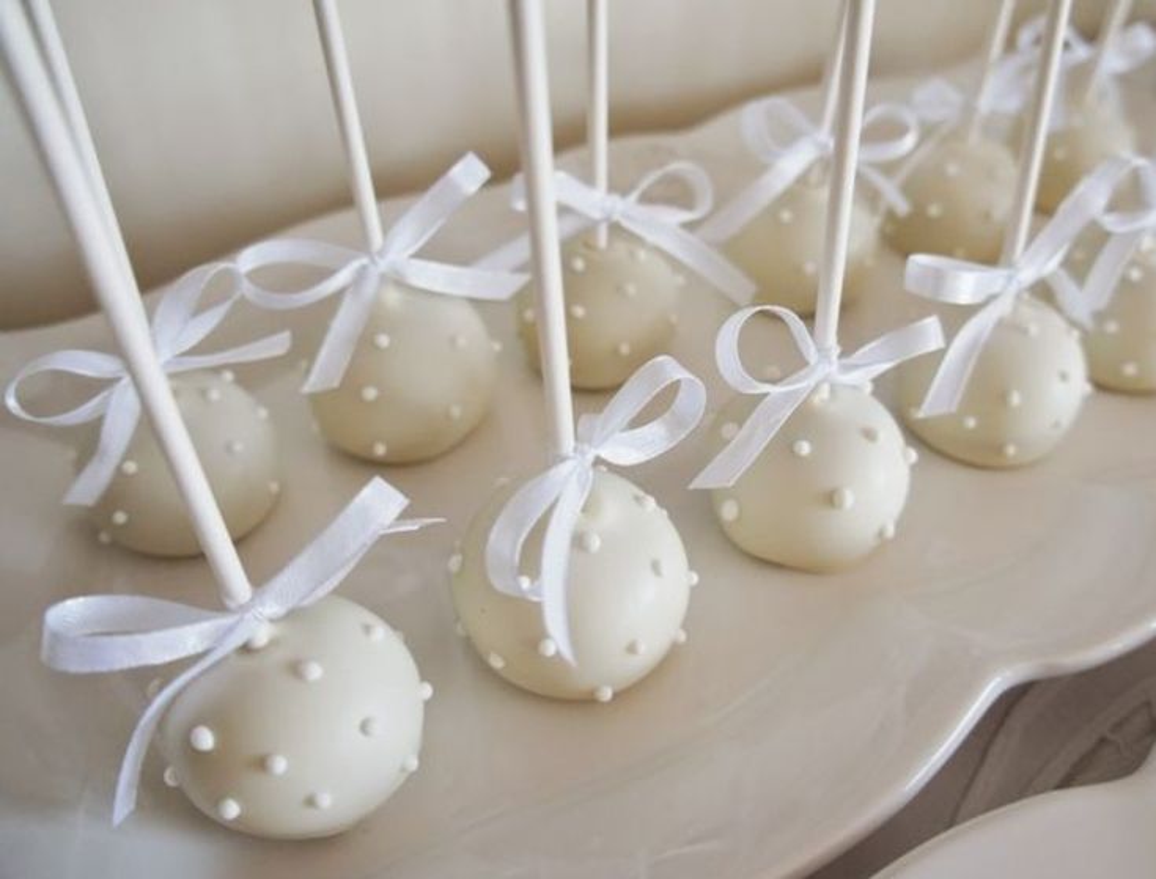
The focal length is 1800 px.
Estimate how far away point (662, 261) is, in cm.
31.8
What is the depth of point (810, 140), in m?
0.32
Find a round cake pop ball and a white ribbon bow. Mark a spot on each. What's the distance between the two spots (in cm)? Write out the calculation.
Round cake pop ball: pixel (299, 725), depth: about 24.4 cm
White ribbon bow: pixel (202, 628), depth: about 24.3 cm
Offset in the image plane: about 1.9 cm
Depth offset = 24.4 - 24.3 = 0.1 cm
Straight-line distance = sqrt(offset in the image plane^2 + depth offset^2) = sqrt(1.9^2 + 0.1^2) = 1.9 cm
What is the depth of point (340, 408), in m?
0.30
